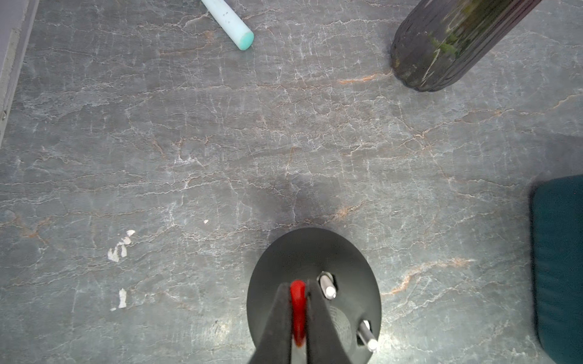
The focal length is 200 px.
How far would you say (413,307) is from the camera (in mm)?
256

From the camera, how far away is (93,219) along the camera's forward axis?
0.24 meters

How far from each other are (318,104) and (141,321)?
1.061 ft

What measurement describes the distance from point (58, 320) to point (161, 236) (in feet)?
0.43

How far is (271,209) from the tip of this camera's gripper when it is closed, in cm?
16.5

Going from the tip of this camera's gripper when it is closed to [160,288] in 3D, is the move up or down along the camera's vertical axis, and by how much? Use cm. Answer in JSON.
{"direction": "down", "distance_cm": 6.8}

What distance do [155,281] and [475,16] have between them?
1.413ft

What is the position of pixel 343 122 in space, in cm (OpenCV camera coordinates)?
(6.7, -7.2, 27.8)

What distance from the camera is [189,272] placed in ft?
0.79

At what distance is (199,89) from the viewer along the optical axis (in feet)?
0.88

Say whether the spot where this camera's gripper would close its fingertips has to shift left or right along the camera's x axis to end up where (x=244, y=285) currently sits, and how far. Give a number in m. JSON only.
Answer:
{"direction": "left", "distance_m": 0.059}

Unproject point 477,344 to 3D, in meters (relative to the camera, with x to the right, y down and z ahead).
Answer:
(0.230, 0.195, 0.257)

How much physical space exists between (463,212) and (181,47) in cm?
43.1

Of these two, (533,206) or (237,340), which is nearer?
(237,340)

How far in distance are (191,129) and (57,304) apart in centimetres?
23.4

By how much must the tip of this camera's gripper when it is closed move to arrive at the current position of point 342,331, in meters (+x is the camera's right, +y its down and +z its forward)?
(0.032, 0.043, 0.039)

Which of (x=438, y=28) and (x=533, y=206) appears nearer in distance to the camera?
(x=438, y=28)

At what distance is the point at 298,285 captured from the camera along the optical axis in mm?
84

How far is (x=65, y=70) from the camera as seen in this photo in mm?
257

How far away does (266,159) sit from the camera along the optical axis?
264 mm

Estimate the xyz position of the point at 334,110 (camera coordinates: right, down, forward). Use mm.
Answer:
(55, -87, 278)

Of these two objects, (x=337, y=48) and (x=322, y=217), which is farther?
(x=337, y=48)

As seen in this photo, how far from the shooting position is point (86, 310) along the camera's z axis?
229 mm

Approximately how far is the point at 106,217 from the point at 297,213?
0.23m

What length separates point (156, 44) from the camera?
270 millimetres
